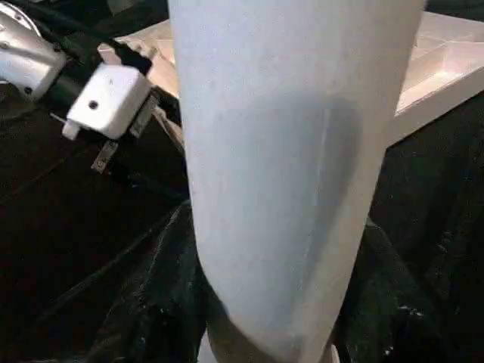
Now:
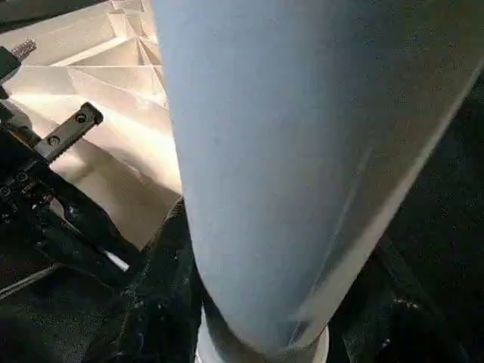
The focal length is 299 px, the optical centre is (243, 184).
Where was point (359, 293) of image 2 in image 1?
on the gripper
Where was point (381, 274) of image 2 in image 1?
on the gripper
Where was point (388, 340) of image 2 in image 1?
on the gripper
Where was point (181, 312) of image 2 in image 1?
on the gripper
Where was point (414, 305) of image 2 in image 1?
on the gripper
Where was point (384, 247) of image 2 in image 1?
on the gripper
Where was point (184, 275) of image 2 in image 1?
on the gripper
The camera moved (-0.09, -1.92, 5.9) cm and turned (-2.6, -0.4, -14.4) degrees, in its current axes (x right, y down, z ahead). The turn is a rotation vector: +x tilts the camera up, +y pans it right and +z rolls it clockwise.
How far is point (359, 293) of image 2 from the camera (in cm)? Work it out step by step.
Same point in image 1: it moves with the camera, so can't triangulate
Depth by eye ≈ 7.2 cm
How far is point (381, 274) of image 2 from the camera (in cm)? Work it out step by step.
Same point in image 1: it moves with the camera, so can't triangulate
Depth by eye ≈ 6.7 cm
